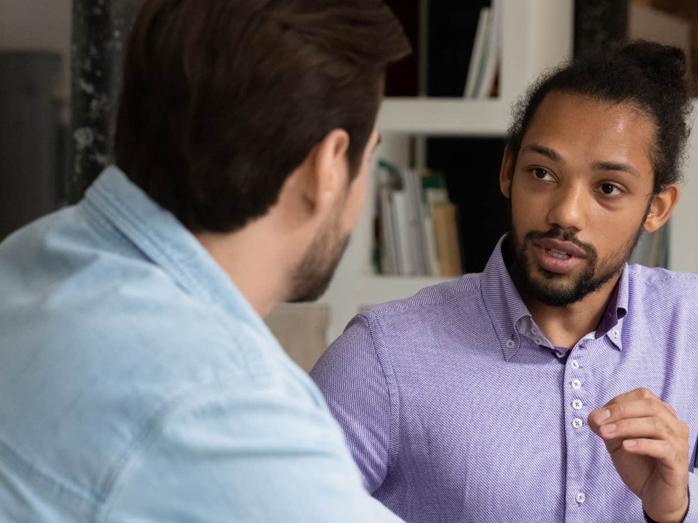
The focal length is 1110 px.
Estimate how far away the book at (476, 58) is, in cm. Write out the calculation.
Endpoints: (486, 7), (469, 98)
Actual span ≈ 26.5 cm
Span in pixels = √((486 - 469)² + (98 - 7)²) = 93 px
Depth = focal length × actual span / span in pixels = 1110 × 26.5 / 93 = 316.3 cm
